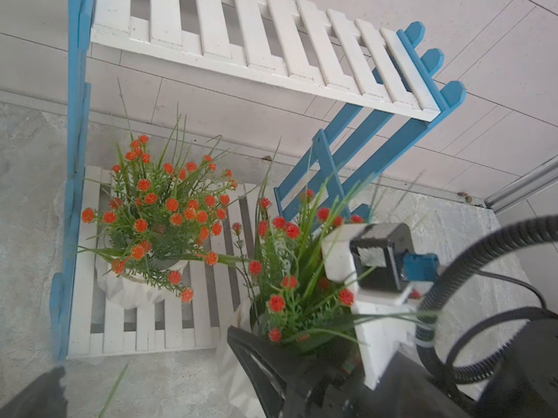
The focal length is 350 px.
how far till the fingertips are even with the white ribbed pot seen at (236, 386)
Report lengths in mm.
177

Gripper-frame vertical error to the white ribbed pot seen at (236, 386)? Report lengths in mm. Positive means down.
264

